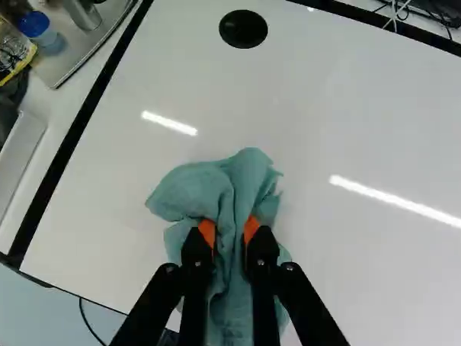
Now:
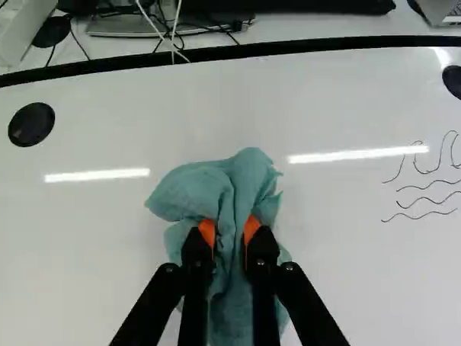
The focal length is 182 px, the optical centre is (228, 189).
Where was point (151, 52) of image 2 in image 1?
[372, 10]
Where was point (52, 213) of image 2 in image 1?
[251, 117]
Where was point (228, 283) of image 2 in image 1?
moved
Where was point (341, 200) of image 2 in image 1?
out of view
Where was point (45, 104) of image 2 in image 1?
[262, 17]
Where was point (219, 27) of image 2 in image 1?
[441, 17]
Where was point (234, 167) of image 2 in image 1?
moved
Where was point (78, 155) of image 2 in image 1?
[285, 75]
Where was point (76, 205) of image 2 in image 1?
[275, 120]
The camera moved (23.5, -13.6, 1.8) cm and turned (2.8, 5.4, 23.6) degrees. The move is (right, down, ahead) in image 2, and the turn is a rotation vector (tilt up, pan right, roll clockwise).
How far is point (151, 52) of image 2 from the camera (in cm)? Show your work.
Same point in image 1: (372, 10)
Lens distortion: too large to triangulate
Estimated depth: about 34.5 cm
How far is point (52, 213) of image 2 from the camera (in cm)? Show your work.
Same point in image 1: (251, 117)
Lens distortion: small
Corrected for the turn = (251, 117) rotated by (-2.8, -5.4, -23.6) degrees = (206, 127)
Shift in x = 206 - 52 = 154 px
Pixels from centre = 206 - 228 = -22 px
Depth = (focal length * move right - pixels from centre * move ahead) / shift = (182 * 23.5 - (-22) * 1.8) / 154 = (4277 - (-39.6)) / 154 = 4316.6 / 154 = 28.0 cm
